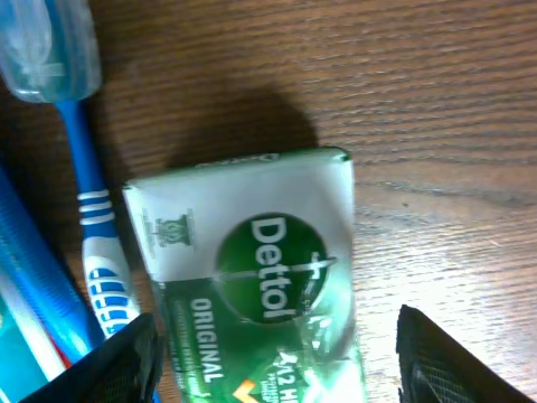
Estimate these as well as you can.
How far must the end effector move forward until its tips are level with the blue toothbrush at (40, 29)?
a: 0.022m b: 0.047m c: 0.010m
a
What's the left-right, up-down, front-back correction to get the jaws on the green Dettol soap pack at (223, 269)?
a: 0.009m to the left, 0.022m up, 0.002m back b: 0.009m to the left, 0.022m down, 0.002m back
a
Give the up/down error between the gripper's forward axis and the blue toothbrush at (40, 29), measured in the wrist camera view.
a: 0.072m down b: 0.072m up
b
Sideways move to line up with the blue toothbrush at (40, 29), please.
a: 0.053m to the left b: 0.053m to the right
a
